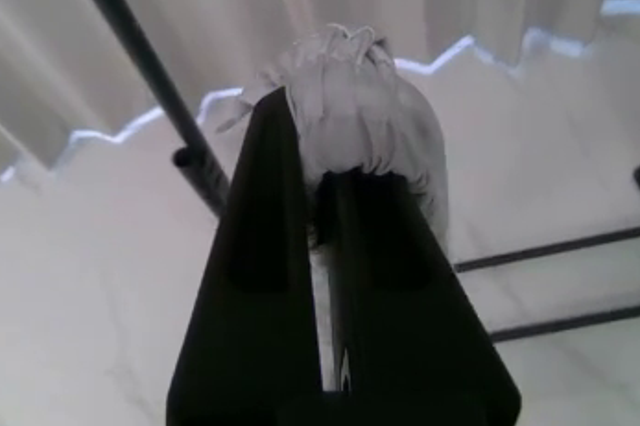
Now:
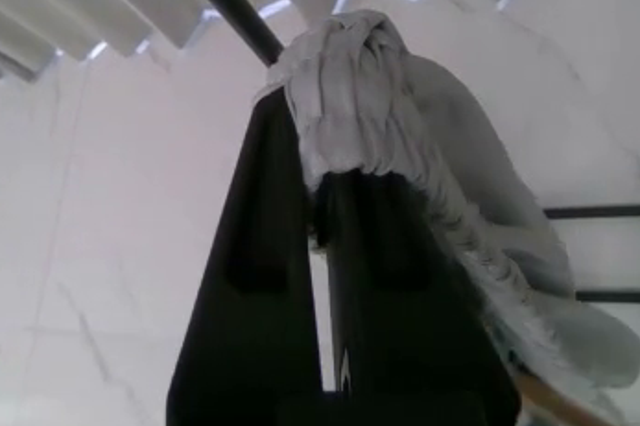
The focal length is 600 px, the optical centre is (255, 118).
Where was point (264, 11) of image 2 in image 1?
[133, 128]
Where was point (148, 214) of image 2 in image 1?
[22, 341]
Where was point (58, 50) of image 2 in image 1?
out of view
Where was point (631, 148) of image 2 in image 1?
[461, 215]
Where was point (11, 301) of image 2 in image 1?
out of view
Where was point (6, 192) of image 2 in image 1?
out of view
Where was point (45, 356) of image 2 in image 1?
out of view
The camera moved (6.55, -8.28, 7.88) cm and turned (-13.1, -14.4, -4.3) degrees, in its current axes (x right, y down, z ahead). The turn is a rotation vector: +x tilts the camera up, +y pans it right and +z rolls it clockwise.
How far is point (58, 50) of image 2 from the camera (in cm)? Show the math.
In image 1: out of view, so can't triangulate
Estimated depth ≈ 177.1 cm
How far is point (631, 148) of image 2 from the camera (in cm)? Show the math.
In image 1: (461, 215)
Lens distortion: small
Without the rotation = (461, 215) rotated by (13.1, 14.4, 4.3) degrees = (642, 103)
Shift in y = 103 - 148 = -45 px
Pixels from centre = 103 - 118 = -15 px
Depth = (focal length * move down - pixels from centre * move ahead) / shift = (600 * (-8.28) - (-15) * 7.88) / (-45) = (-4968 - (-118.2)) / (-45) = -4849.8 / (-45) = 107.8 cm
